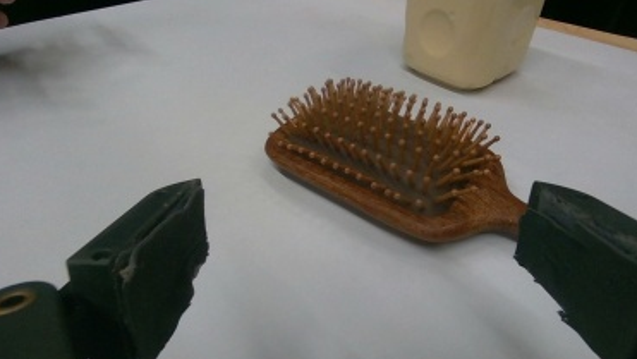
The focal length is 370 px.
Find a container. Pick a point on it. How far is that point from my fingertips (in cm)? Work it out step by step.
Where the fingertips would meet: pixel (353, 200), depth ≈ 11.2 cm
Container: pixel (473, 11), depth ≈ 25.0 cm
Forward = object depth − fingertip depth = 25.0 − 11.2 = 13.8 cm
Right of the fingertips ≈ 9.2 cm
Down from the fingertips ≈ -11.9 cm
Straight-line distance = √(forward² + right² + down²) = √(13.8² + 9.2² + (-11.9)²) = 20.4 cm
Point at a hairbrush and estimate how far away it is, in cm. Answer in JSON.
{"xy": [399, 157], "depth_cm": 19.0}
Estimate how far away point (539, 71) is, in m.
0.318
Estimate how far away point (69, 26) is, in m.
0.452
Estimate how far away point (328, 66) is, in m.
0.338
